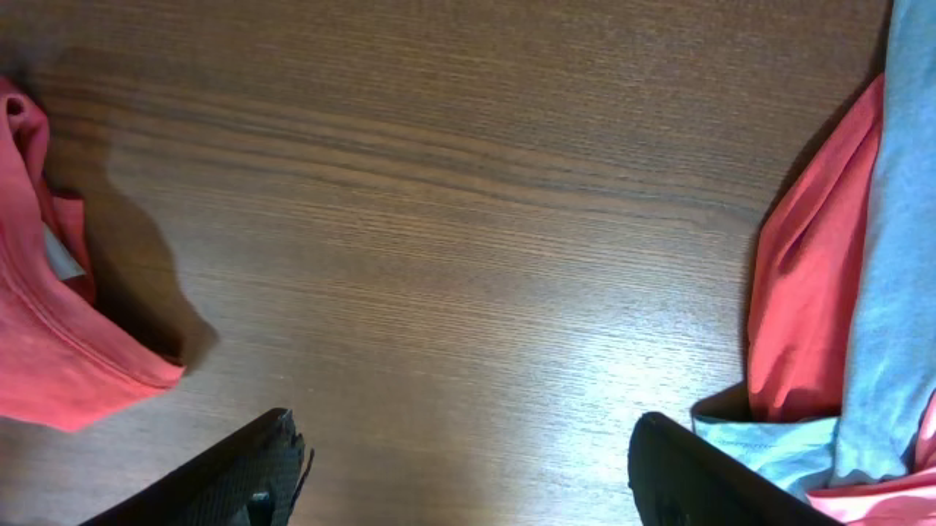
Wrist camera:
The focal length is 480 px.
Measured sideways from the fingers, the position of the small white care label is 227 millimetres to the left.
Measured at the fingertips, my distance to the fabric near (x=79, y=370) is 289 millimetres.
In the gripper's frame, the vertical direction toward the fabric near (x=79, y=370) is down.
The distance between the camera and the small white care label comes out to 265 millimetres.
